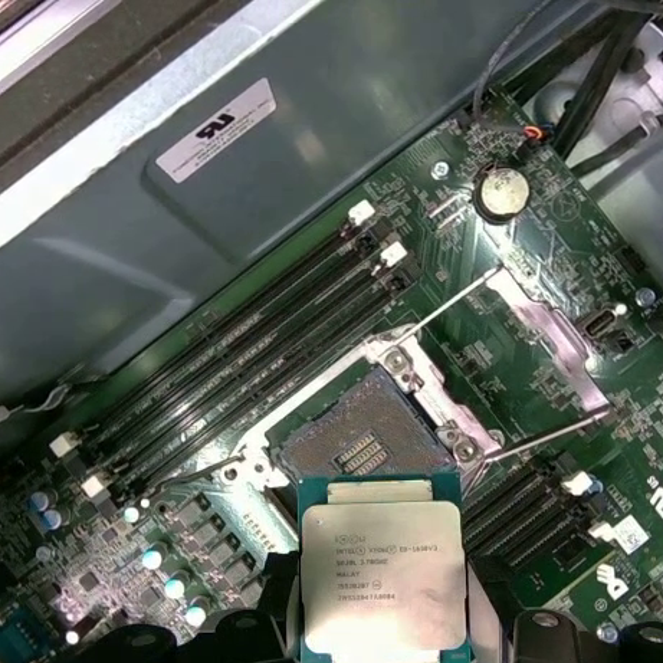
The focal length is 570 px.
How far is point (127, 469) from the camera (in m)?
0.234
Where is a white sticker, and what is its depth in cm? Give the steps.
Position in the image: (253, 107)
Endpoints: (166, 172), (271, 91)
Apparent size = √((271 − 166)² + (172 − 91)²) = 133 px
Actual size ≈ 3.0 cm
Distance from the camera = focal length × actual size / apparent size = 570 × 3.0 / 133 = 12.9 cm
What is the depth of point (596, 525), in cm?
22.3
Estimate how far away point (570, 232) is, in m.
0.238
